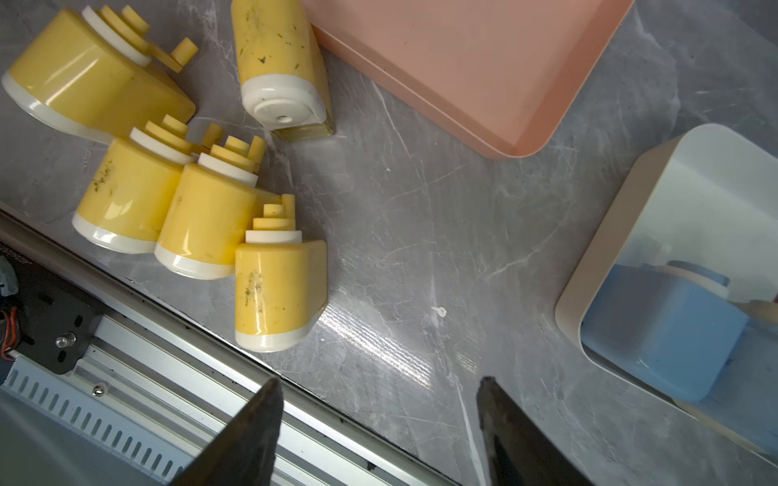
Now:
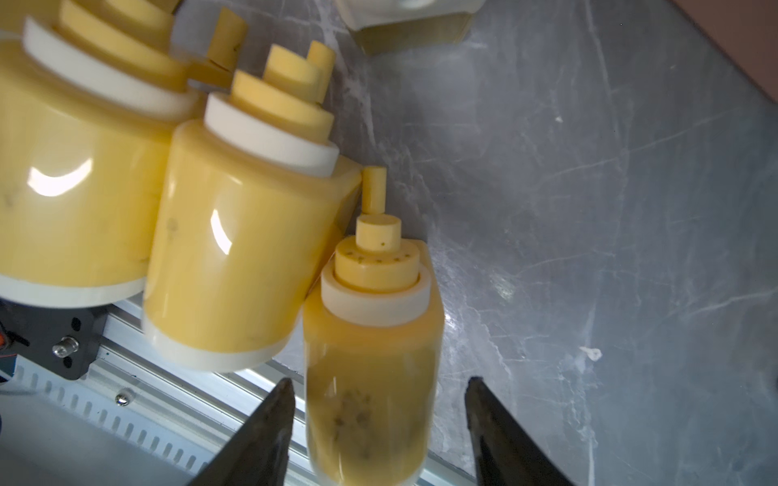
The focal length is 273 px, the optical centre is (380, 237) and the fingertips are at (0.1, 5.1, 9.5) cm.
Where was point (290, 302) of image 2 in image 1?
[231, 246]
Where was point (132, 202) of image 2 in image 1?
[159, 197]
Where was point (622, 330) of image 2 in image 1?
[453, 292]
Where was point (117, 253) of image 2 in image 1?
[147, 222]
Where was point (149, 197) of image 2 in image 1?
[167, 196]
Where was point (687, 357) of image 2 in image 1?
[497, 307]
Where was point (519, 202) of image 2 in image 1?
[376, 214]
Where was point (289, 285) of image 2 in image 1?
[231, 237]
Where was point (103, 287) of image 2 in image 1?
[137, 240]
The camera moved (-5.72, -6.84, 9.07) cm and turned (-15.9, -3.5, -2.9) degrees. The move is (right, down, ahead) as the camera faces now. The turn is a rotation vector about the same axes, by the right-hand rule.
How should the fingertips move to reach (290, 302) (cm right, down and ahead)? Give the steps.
In image 1: (231, 246)
Lens distortion: small
Corrected for the turn = (231, 246) rotated by (15.9, 3.5, 2.9) degrees = (249, 163)
Parallax in y = 163 - 302 = -139 px
Pixels from centre = 163 - 237 = -74 px
Depth = (focal length × move down - pixels from centre × move ahead) / parallax = (273 × (-6.84) - (-74) × 9.07) / (-139) = (-1867.32 - (-671.18)) / (-139) = -1196.14 / (-139) = 8.6 cm
Right of the camera ≈ -2.9 cm
Down from the camera ≈ 1.9 cm
Offset = (right, down, depth) - fingertips = (-2.9, 1.9, 8.6) - (0.1, 5.1, 9.5) = (-3.0, -3.2, -0.9) cm
If I closed now, would that point be between the fingertips? no
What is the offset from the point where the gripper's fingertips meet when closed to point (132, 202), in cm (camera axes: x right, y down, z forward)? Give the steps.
In image 1: (159, 197)
Lens distortion: small
Corrected for the turn = (159, 197) rotated by (15.9, 3.5, 2.9) degrees = (172, 107)
Parallax in y = 107 - 202 = -95 px
Pixels from centre = 107 - 237 = -130 px
Depth = (focal length × move down - pixels from centre × move ahead) / parallax = (273 × (-6.84) - (-130) × 9.07) / (-95) = (-1867.32 - (-1179.1)) / (-95) = -688.22 / (-95) = 7.2 cm
Right of the camera = (x - centre x) × depth / focal length = (132 - 380) × 7.2 / 273 = -6.5 cm
Down from the camera = (y - centre y) × depth / focal length = (202 - 237) × 7.2 / 273 = -0.9 cm
Offset = (right, down, depth) - fingertips = (-6.5, -0.9, 7.2) - (0.1, 5.1, 9.5) = (-6.6, -6.0, -2.3) cm
If I closed now, would that point be between the fingertips? no
